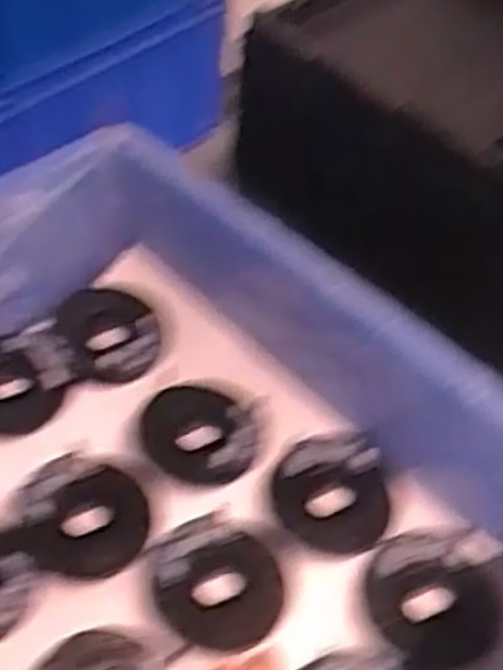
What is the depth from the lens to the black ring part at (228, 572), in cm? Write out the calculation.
Edge pixels: (213, 517), (213, 654)
Actual size parallel to the image plane ≈ 9.5 cm
Size in pixels = 654 − 517 = 137 px
Focal length ≈ 930 px
Distance from the camera = focal length × actual size ÷ size in pixels = 930 × 9.5 ÷ 137 = 64.5 cm
